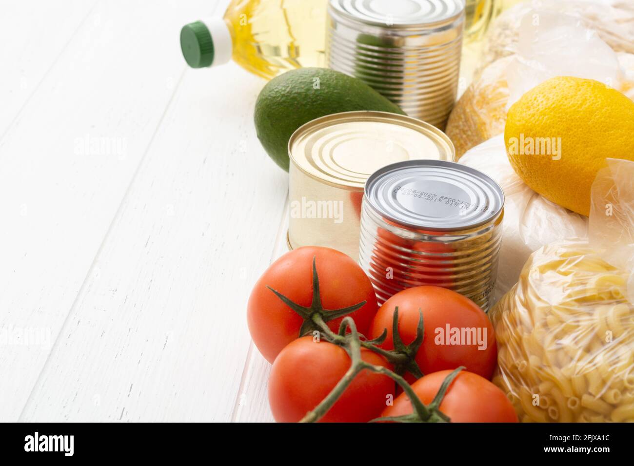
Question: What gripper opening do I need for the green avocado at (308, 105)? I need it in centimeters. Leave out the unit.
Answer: 7.1

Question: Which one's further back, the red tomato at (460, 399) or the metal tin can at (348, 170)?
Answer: metal tin can

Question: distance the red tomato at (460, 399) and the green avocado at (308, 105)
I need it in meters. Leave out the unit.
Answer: 0.251

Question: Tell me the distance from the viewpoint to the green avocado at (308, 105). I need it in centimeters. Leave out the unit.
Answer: 68.1

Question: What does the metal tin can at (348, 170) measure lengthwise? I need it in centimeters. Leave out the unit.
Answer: 9.5

